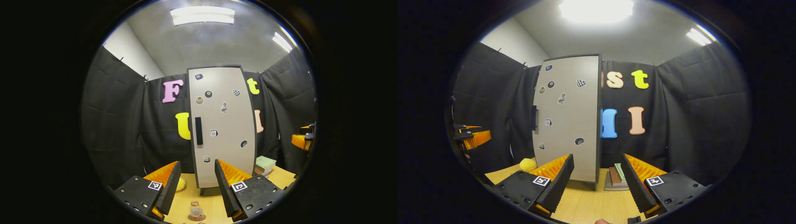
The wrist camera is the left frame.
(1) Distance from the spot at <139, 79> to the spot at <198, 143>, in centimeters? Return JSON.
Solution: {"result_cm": 137}
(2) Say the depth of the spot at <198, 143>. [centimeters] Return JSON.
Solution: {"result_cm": 49}
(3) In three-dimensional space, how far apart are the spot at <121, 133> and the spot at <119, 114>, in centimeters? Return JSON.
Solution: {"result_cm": 22}
